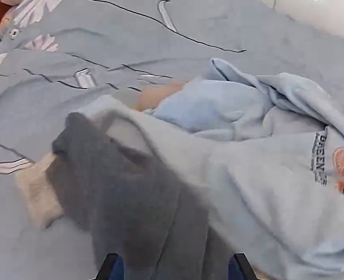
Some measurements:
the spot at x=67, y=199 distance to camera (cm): 21.0
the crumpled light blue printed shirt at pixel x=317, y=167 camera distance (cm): 17.4
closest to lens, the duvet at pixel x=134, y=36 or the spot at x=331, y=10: duvet at pixel x=134, y=36
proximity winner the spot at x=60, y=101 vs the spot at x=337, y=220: spot at x=337, y=220
